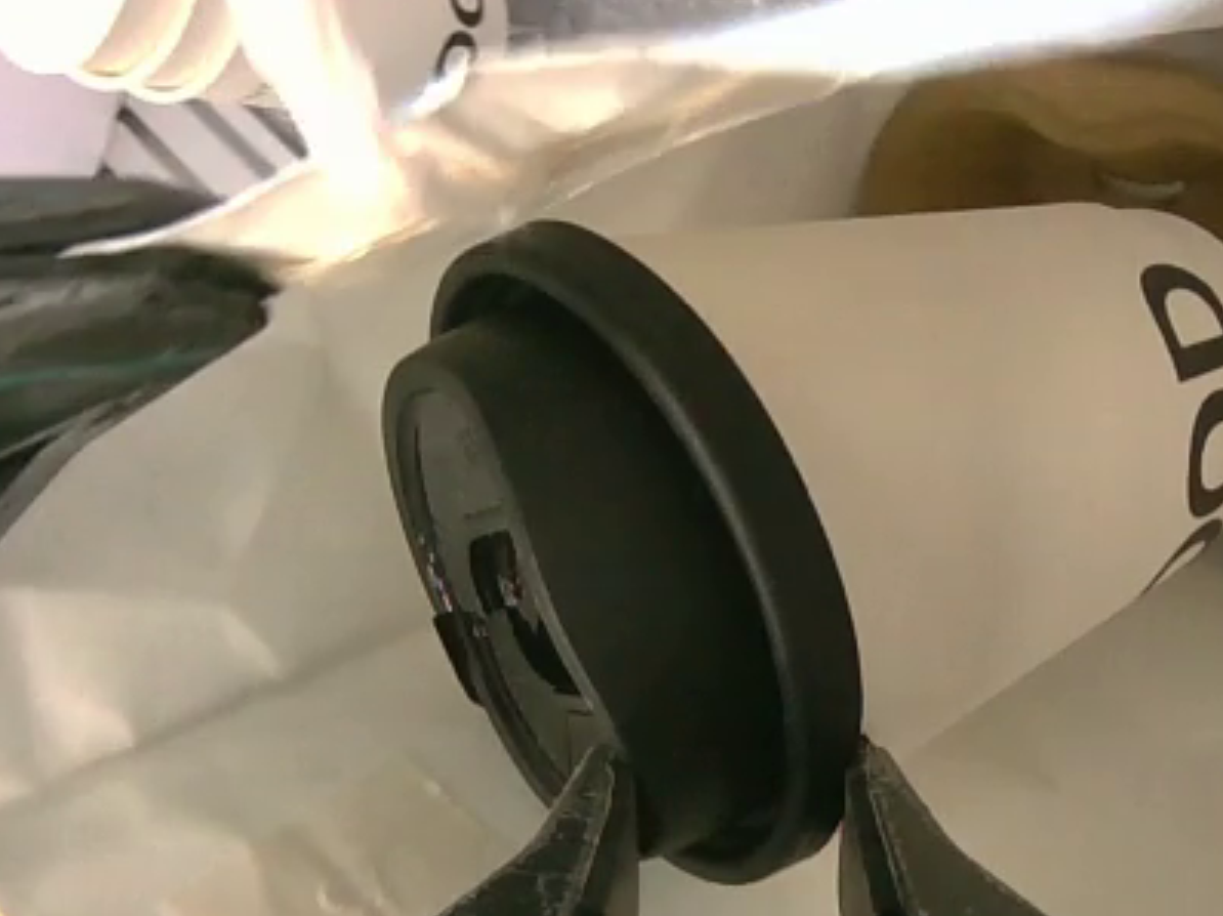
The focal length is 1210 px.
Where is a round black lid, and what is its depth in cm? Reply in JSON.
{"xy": [619, 539], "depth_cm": 12.8}
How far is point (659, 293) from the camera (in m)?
0.132
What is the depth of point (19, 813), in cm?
16.3
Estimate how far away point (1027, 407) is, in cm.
16.0
